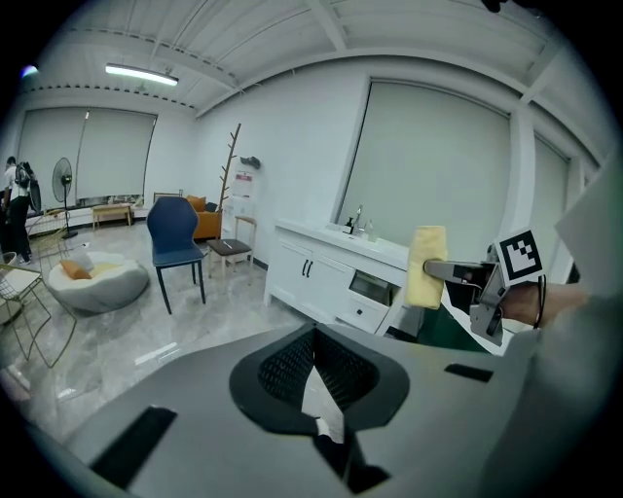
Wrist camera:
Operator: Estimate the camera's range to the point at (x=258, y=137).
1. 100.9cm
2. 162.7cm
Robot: 2
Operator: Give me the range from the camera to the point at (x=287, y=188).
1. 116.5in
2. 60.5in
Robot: 2
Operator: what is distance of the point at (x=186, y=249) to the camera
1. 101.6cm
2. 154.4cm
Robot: 1
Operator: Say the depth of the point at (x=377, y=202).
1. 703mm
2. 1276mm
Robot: 2
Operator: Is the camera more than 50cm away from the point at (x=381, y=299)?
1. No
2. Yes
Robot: 2
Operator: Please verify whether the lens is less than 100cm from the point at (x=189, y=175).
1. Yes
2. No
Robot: 2
